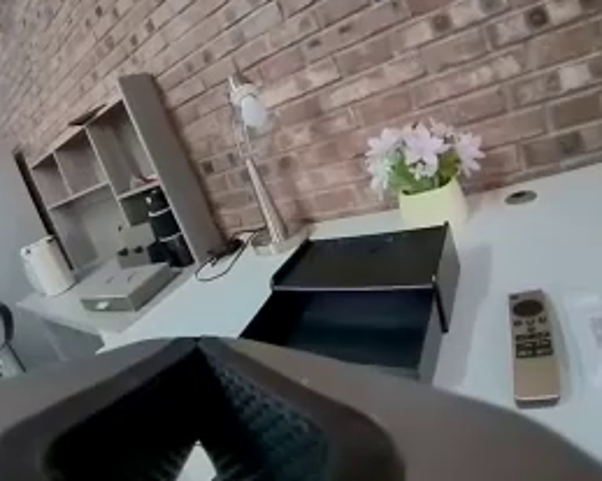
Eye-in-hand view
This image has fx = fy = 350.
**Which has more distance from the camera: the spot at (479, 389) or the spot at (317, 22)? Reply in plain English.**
It would be the spot at (317, 22).

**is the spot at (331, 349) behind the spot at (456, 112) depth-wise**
No

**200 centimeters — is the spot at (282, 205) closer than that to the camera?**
Yes

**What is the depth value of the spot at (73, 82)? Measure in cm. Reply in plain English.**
Approximately 109.7 centimeters.

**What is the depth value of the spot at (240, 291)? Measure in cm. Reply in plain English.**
Roughly 74.1 centimeters.

